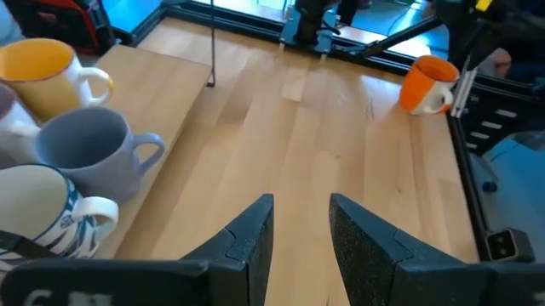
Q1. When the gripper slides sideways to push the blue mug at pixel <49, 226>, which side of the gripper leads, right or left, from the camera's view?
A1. left

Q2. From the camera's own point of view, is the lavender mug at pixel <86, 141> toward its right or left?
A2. left

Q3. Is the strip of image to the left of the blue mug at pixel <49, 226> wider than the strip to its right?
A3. no

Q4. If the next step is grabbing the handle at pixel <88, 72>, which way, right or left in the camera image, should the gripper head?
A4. left

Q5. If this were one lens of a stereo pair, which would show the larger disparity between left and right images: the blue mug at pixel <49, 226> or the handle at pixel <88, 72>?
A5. the blue mug

